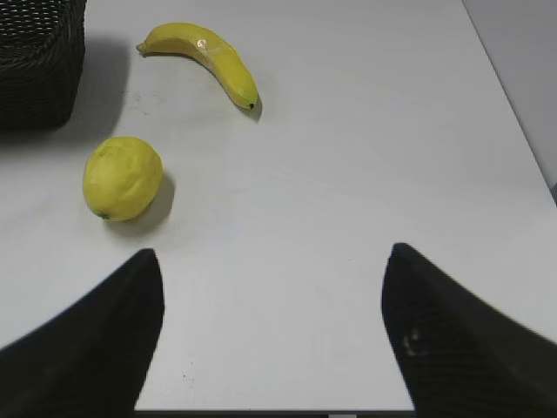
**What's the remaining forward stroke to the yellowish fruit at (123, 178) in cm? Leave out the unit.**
25.4

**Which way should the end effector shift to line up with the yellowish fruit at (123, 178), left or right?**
left

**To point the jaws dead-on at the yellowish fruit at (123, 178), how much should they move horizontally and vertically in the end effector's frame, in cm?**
left 13.1, down 7.1

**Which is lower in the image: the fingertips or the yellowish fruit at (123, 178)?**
the fingertips

